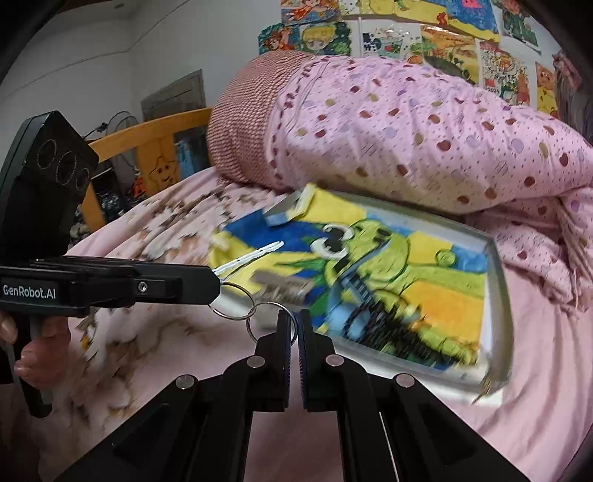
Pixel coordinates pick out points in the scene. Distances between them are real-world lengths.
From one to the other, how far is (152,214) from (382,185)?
1.491ft

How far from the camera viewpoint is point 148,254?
316 millimetres

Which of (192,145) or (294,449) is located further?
(192,145)

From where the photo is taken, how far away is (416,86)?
252 millimetres

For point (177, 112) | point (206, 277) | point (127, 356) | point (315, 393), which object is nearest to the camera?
point (315, 393)

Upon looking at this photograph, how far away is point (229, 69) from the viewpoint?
95.8 centimetres

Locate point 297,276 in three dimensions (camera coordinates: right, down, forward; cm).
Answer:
(0.6, 2.2, 28.1)

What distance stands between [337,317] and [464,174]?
0.798 ft

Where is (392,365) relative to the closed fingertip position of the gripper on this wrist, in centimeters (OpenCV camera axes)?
(8.3, 5.4, 3.5)

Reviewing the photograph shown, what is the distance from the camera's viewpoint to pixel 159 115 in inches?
54.56

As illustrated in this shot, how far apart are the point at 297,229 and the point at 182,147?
1.58 metres

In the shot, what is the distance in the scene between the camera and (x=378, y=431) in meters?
0.04

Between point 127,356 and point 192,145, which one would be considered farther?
point 192,145

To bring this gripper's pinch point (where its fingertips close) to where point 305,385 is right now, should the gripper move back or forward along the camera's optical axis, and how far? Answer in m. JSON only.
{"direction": "back", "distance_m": 0.055}

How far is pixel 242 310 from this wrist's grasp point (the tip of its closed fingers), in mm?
133

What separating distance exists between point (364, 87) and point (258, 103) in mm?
221

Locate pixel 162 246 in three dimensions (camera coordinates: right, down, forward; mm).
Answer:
(-222, -21, 343)

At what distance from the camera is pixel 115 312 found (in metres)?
0.23

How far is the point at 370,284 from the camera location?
0.845 feet

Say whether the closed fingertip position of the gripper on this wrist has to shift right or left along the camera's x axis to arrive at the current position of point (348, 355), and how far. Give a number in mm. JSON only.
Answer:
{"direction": "right", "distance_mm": 48}

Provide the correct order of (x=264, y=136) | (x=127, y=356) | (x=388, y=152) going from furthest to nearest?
(x=264, y=136) > (x=388, y=152) > (x=127, y=356)

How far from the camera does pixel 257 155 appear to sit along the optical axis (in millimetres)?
419

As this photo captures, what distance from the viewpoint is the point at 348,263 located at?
0.29 metres

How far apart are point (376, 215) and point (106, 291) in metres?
0.37

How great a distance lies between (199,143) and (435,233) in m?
1.68

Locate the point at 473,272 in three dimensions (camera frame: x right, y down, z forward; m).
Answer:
(0.254, 0.020, 0.245)

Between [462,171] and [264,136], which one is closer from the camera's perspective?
[462,171]
